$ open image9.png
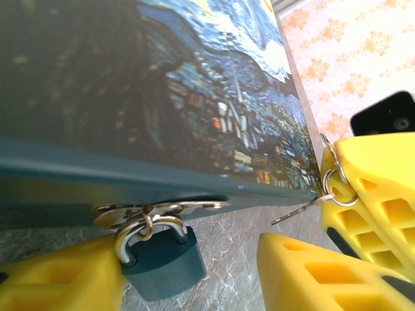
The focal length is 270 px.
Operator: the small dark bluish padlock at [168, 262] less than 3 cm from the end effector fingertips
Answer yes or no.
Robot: yes
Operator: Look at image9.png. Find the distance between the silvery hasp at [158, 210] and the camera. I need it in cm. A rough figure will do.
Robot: 7 cm
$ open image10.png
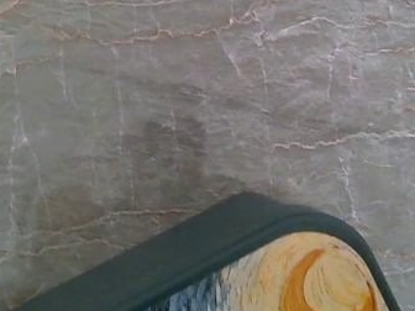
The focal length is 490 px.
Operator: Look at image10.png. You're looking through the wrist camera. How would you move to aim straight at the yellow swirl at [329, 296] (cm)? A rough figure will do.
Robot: right by 2 cm and down by 0 cm
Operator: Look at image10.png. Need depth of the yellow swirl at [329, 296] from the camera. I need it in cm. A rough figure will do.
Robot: 9 cm
